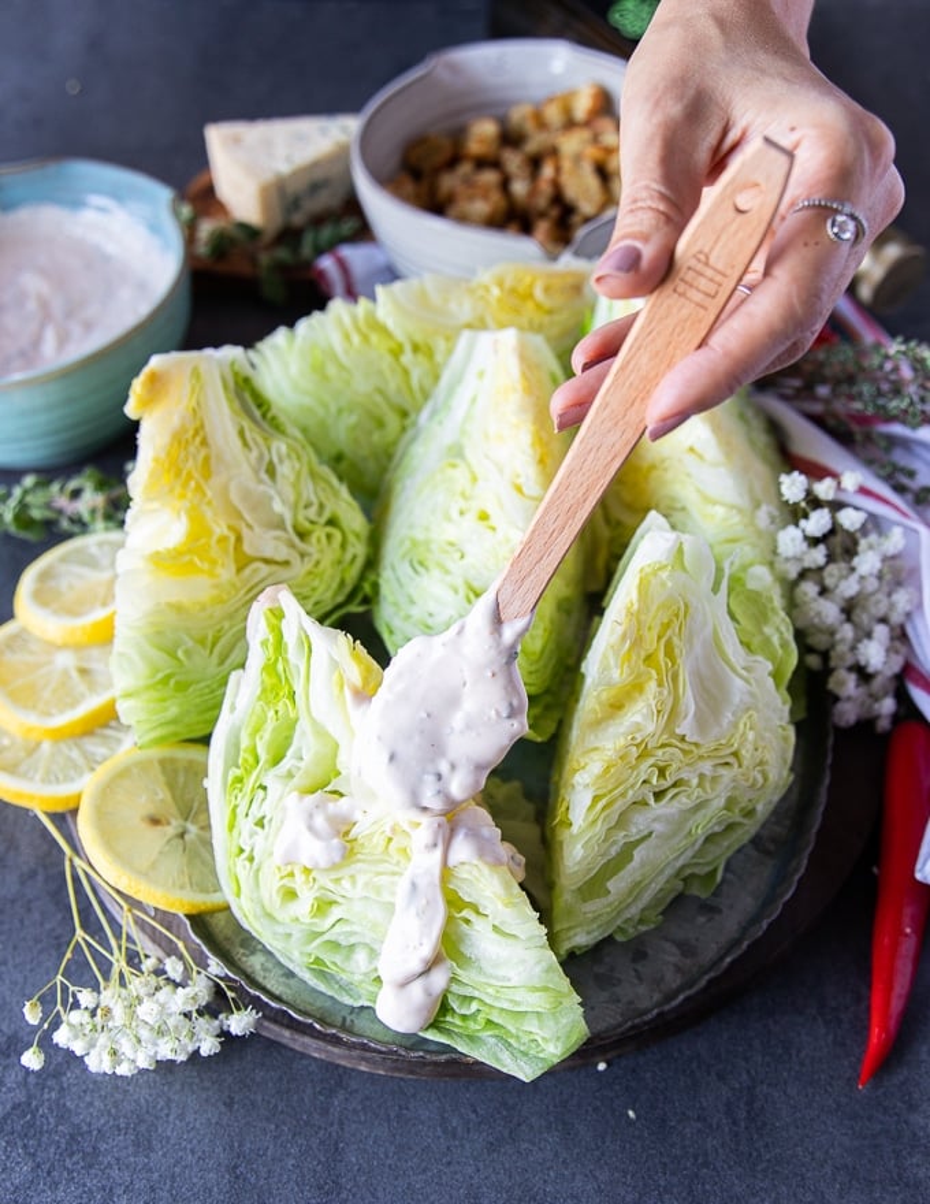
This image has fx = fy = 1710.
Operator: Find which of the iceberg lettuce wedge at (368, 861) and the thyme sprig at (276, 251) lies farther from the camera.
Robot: The thyme sprig
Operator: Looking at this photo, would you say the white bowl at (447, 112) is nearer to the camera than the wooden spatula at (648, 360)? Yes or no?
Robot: No
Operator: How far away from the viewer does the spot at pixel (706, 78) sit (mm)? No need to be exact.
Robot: Roughly 494 mm
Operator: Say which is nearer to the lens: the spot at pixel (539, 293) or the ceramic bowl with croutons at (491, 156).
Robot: The spot at pixel (539, 293)
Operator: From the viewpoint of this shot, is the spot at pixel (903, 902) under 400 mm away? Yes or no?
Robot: No
